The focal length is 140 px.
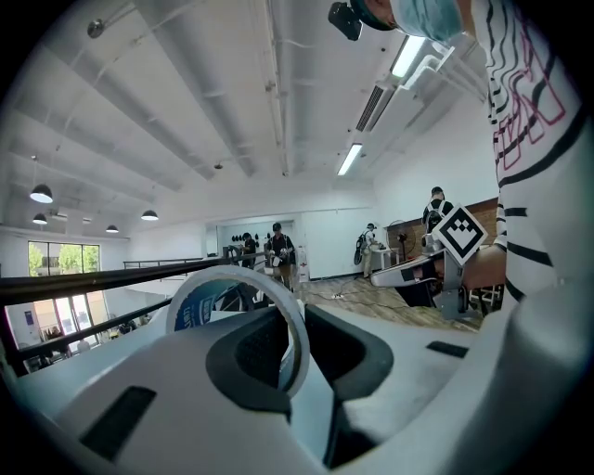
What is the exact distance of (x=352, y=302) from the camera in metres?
2.379

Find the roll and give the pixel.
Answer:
[197,312]

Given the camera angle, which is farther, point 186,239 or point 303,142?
point 186,239

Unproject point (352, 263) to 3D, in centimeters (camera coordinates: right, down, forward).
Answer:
(179.1, 87.6, 436.1)

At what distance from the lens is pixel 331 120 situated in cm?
243.2

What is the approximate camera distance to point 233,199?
4.601 metres

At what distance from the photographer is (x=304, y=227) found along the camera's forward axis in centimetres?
451.8

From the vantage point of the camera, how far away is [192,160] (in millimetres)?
3239

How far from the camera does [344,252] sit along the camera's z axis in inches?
173.63

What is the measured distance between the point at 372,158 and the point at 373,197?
152.1cm

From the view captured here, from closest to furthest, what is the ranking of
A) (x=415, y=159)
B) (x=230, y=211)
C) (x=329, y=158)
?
1. (x=415, y=159)
2. (x=329, y=158)
3. (x=230, y=211)

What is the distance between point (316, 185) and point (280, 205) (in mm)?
1429

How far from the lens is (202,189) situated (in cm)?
458.7

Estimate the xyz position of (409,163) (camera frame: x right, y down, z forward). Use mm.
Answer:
(2899, -1897, 2806)

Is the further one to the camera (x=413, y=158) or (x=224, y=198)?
(x=224, y=198)

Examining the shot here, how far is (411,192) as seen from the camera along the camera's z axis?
293.5 cm

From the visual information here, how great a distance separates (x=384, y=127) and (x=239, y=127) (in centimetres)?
313.5

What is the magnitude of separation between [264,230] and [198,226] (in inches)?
110.86
